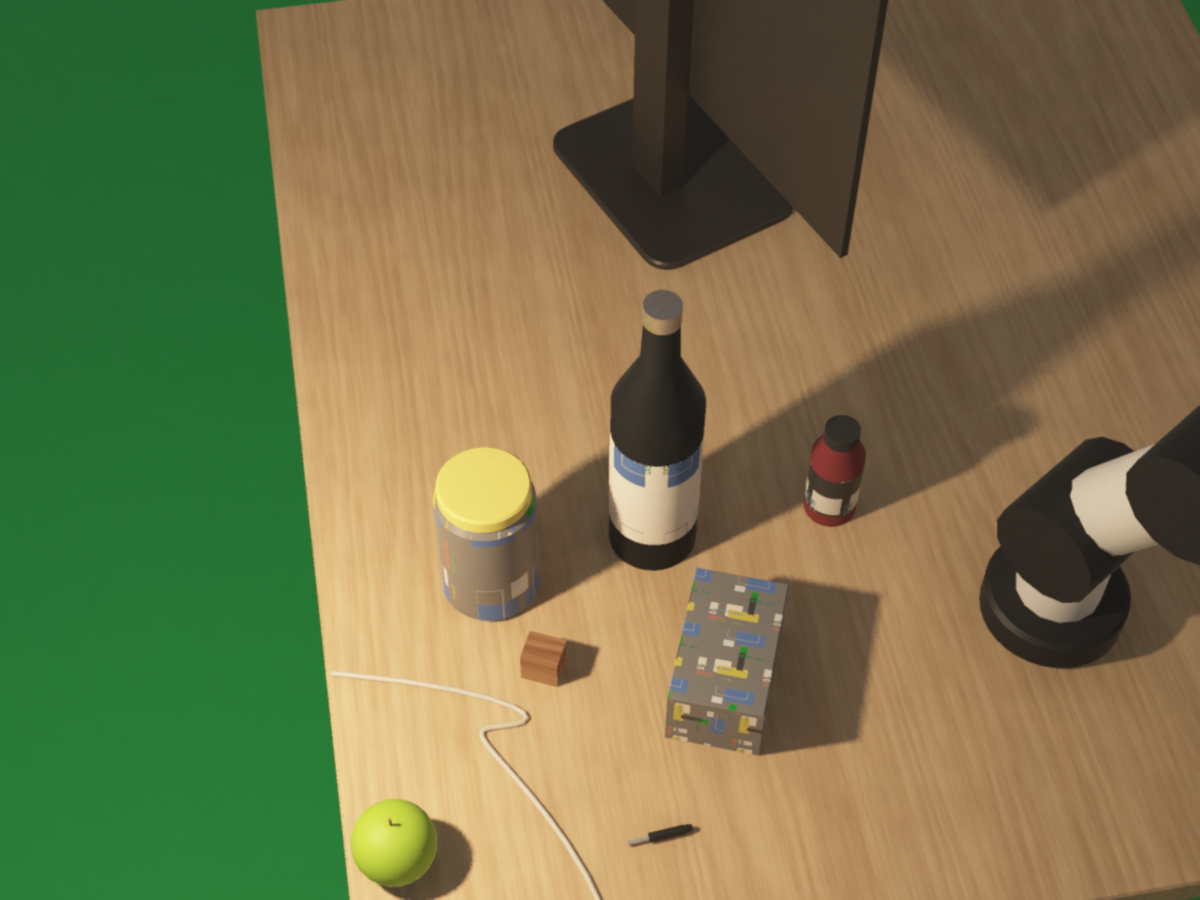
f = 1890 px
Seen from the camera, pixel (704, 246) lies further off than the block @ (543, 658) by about 0.3 meters.
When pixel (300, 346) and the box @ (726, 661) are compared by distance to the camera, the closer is the box @ (726, 661).
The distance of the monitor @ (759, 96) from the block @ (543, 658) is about 0.5 meters.
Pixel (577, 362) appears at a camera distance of 1.8 meters.
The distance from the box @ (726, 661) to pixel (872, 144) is 0.7 meters.
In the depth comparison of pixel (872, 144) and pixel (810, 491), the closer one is pixel (810, 491).
